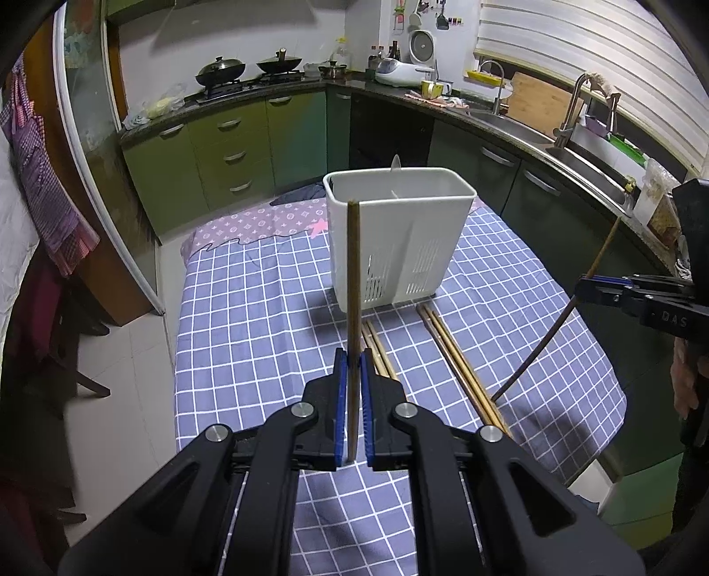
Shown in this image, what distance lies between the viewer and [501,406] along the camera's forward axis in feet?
0.850

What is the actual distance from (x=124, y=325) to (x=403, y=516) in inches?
62.41

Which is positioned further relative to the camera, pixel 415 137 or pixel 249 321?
pixel 415 137

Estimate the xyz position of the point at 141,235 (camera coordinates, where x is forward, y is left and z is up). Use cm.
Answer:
(118.0, 118.5, 31.2)

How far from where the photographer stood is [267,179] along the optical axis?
5.455ft

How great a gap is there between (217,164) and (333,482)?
1.694 m

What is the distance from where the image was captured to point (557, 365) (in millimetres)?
289

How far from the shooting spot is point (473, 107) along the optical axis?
1021 mm

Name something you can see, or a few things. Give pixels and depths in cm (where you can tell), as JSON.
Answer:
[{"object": "wooden chopstick", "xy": [353, 283]}, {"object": "sink", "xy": [571, 150]}, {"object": "white utensil holder", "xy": [399, 234], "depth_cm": 25.3}]

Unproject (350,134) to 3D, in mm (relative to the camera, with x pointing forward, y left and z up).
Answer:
(1431, 6, 924)

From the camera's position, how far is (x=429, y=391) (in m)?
0.276

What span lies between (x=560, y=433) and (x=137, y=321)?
1676 millimetres

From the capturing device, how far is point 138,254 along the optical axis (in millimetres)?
1073

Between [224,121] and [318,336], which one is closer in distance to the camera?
[318,336]

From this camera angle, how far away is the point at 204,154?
127.9 centimetres

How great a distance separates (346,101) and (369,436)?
5.445 ft

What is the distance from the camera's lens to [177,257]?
4.719 feet

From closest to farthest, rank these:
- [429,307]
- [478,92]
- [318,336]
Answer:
1. [318,336]
2. [429,307]
3. [478,92]
